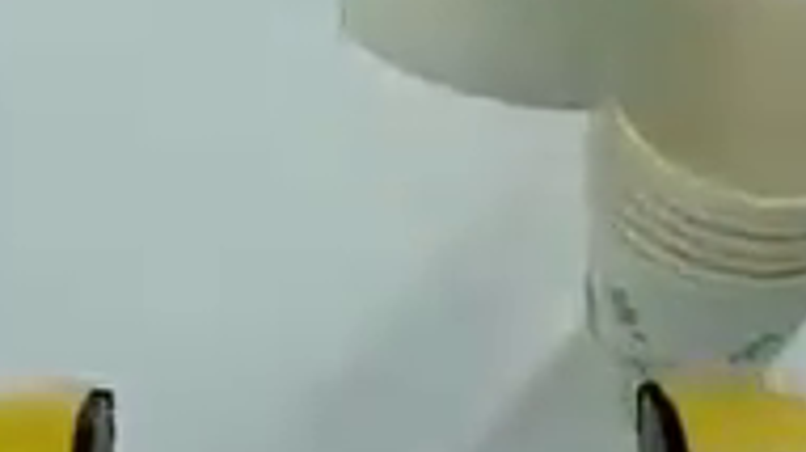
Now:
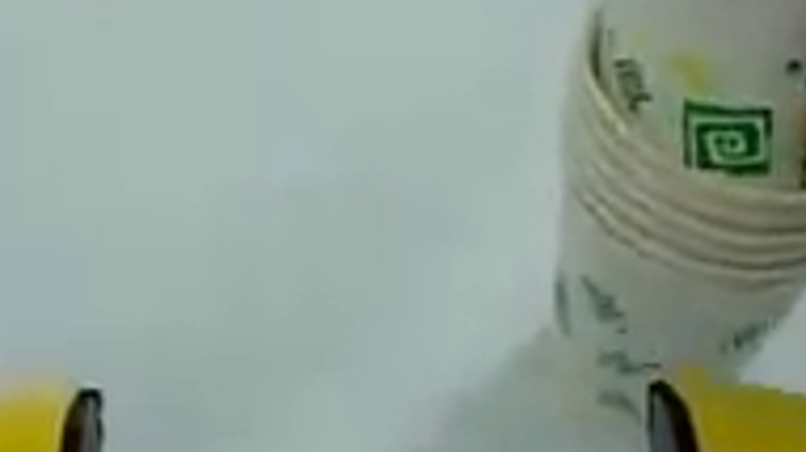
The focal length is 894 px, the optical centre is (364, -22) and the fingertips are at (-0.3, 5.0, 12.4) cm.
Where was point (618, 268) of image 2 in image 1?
[637, 274]
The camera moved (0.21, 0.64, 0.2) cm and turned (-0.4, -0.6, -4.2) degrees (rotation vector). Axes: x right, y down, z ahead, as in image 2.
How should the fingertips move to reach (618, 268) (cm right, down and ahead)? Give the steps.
In image 1: (637, 274)
Lens distortion: too large to triangulate
Depth: about 17.4 cm
Right of the camera: about 5.3 cm
Down from the camera: about 6.0 cm
From the fingertips = (right, down, depth) - fingertips = (5.3, 6.0, 17.4) - (-0.3, 5.0, 12.4) = (5.6, 1.0, 5.0) cm
Is that point where the fingertips would close? no
